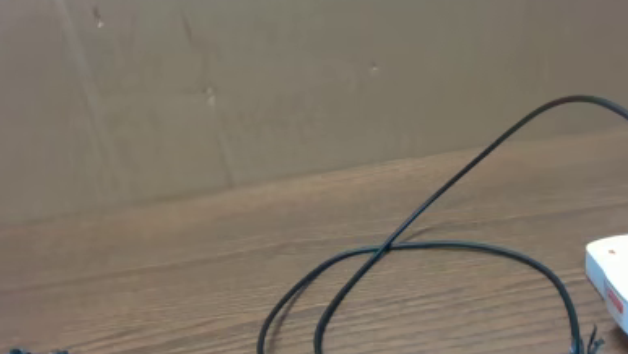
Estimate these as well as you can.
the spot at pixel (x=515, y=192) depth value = 51 cm.
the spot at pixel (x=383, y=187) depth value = 58 cm.
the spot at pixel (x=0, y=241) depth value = 67 cm.
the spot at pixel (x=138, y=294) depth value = 49 cm.
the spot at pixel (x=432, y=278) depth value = 42 cm.
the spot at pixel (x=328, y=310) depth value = 40 cm.
